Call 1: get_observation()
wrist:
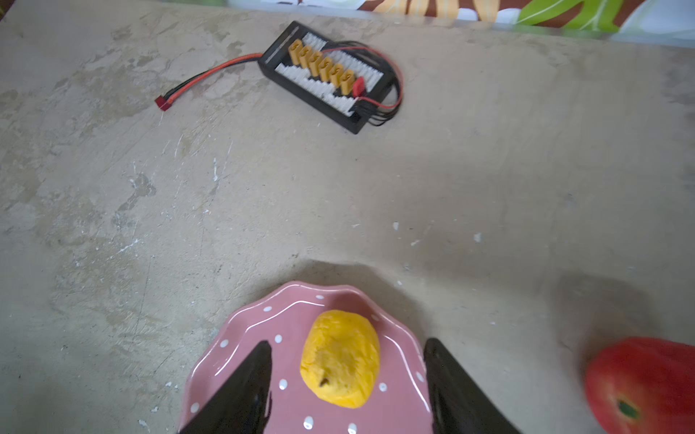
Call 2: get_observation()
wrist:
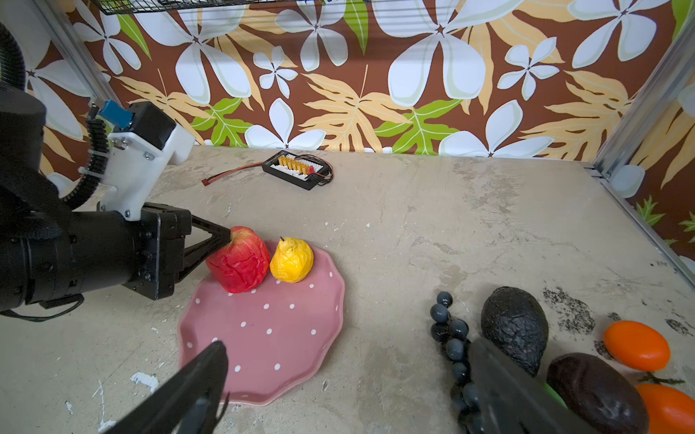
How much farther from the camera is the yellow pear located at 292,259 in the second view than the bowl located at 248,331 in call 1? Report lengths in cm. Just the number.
10.3

